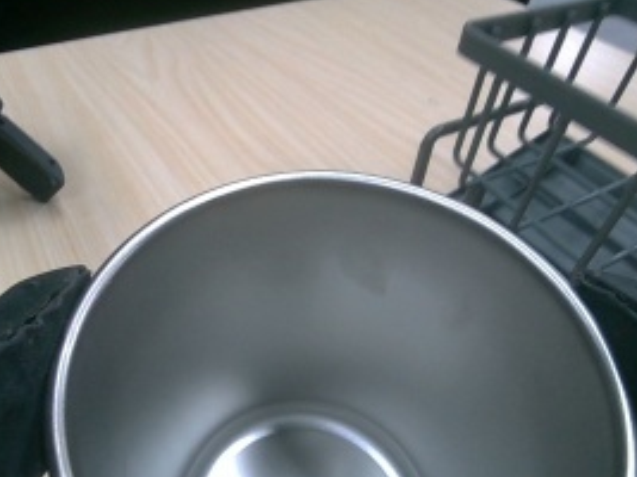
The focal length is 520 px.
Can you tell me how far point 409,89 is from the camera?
361 mm

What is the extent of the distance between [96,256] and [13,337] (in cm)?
17.4

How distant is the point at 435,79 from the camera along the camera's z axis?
0.375m

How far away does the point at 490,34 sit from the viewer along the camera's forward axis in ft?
0.607

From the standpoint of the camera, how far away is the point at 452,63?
39.9cm

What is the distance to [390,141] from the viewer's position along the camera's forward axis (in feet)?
1.025

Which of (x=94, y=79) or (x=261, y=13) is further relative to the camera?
(x=261, y=13)

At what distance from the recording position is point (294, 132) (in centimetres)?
30.9

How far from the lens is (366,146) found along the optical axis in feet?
1.003

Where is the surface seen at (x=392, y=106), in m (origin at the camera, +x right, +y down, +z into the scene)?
(0.047, -0.086, 0.343)

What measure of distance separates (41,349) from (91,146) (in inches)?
9.57

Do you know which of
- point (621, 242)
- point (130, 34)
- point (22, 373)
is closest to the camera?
point (22, 373)

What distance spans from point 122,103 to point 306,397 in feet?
0.872

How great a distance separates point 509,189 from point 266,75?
0.193 m

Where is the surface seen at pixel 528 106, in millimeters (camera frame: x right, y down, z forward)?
(90, -57, 232)

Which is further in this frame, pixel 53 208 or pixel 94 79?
pixel 94 79

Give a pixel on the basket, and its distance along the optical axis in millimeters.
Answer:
[631,144], 144 millimeters

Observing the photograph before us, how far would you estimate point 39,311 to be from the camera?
0.067 meters
